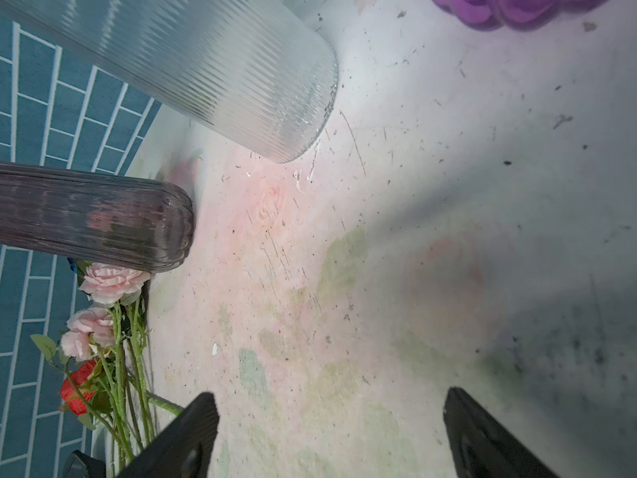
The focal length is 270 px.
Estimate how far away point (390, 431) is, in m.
0.132
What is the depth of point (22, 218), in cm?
25.7
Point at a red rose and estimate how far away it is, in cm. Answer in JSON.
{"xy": [80, 375], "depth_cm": 45.1}
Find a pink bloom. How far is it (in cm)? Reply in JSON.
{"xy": [90, 321], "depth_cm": 38.5}
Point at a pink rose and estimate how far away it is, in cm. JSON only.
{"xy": [109, 283], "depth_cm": 35.4}
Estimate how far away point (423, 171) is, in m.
0.135
